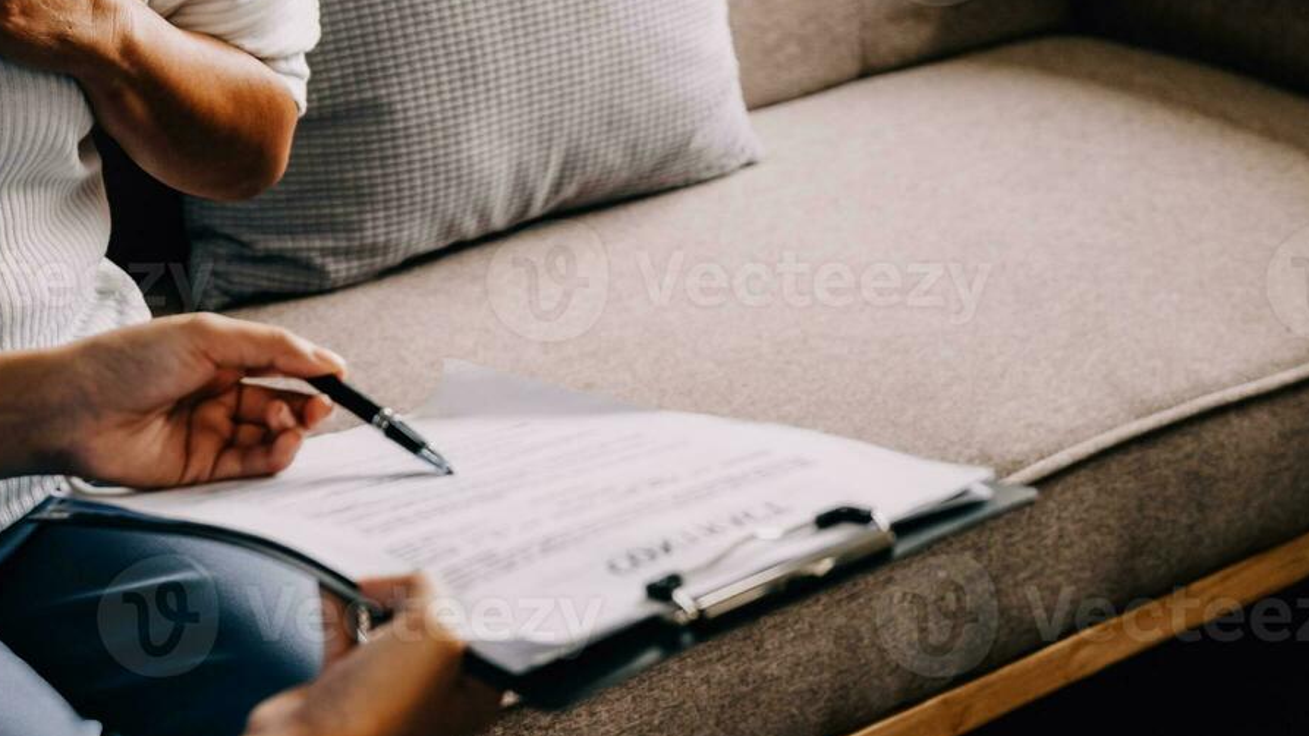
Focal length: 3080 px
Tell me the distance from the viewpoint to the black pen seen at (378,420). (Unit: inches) 42.7 in
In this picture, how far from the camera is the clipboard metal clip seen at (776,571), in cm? 91.8 cm
